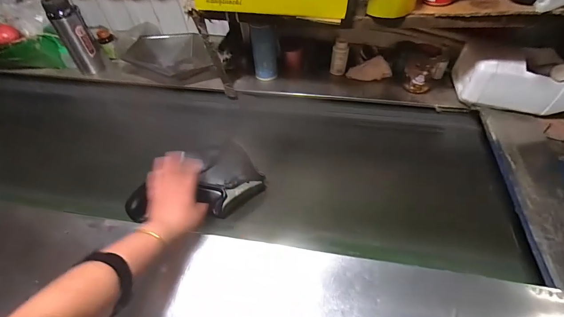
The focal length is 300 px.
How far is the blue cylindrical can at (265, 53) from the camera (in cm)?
89.0
